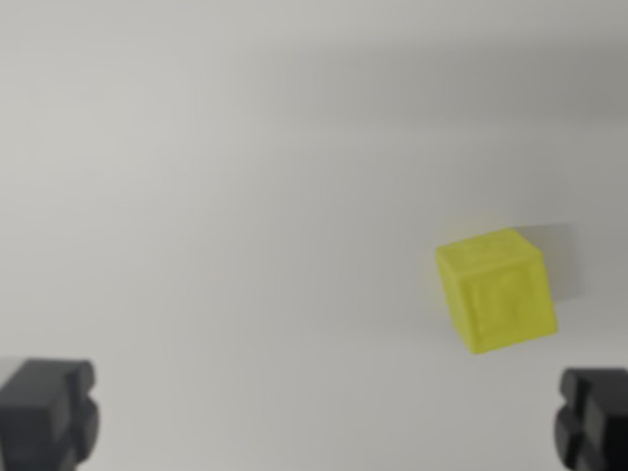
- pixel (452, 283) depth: 35.8cm.
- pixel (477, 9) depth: 35.8cm.
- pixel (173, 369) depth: 42.1cm.
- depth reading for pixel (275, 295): 40.6cm.
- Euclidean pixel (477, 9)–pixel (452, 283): 16.8cm.
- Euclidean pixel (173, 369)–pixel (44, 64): 21.7cm.
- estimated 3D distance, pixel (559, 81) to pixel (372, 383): 23.9cm.
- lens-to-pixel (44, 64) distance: 36.7cm.
